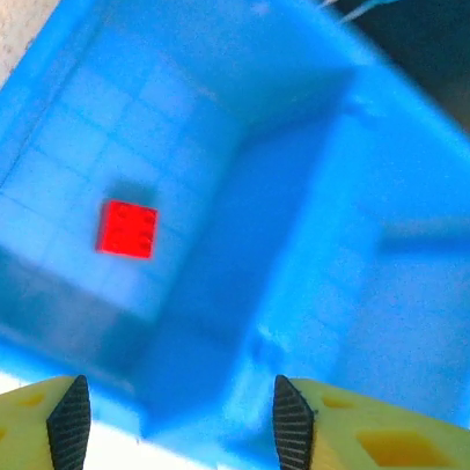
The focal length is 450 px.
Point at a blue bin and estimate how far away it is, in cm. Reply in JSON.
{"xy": [315, 177], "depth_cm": 22.2}
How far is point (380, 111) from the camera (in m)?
0.242
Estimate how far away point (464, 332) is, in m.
0.277
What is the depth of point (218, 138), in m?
0.324
